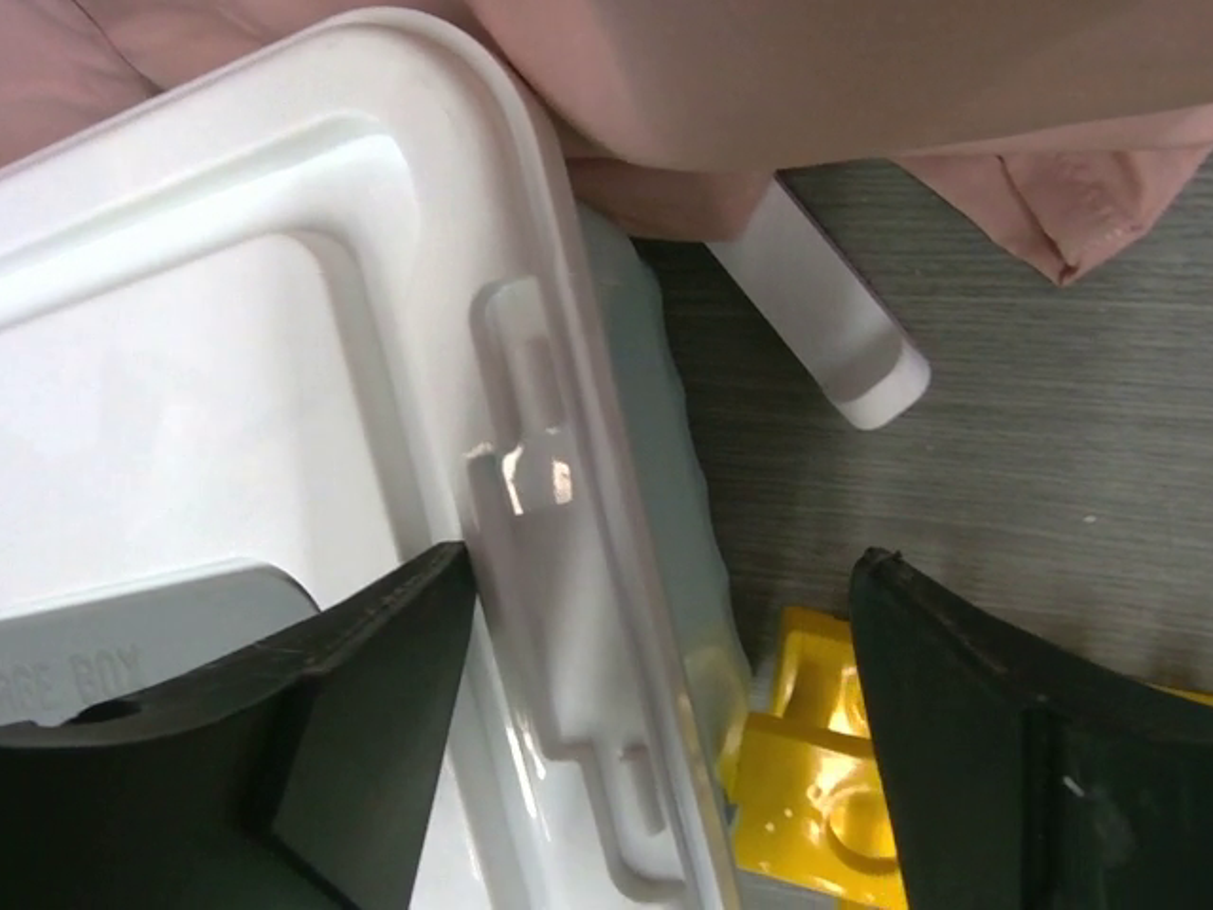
Actual length of the white bar at (827, 323), please. -> 7.4 centimetres
camera to the yellow rack at (827, 776) distance pls -> 19.5 centimetres
Planning a pinch grasp: is the white bar at (827, 323) narrower than the 5 centimetres finger gap? -> Yes
